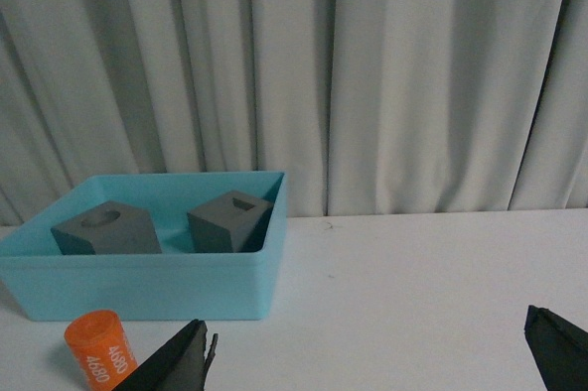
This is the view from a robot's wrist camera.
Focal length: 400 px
<question>How far does the cylinder sit to either side of the jaws?</question>
<answer>left 20.7 cm</answer>
<question>What's the distance to the cylinder from the camera position?</question>
<answer>35.6 cm</answer>
